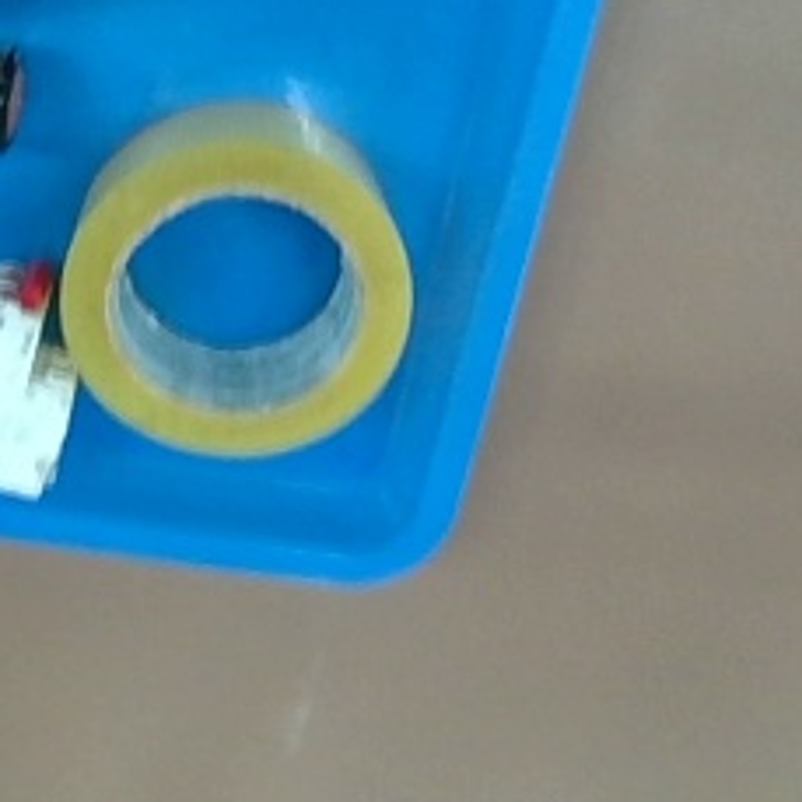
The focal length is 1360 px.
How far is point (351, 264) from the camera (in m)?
0.44
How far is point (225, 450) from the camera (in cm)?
46.1
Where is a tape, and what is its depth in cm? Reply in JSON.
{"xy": [274, 397], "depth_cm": 46.2}
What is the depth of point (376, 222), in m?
0.43
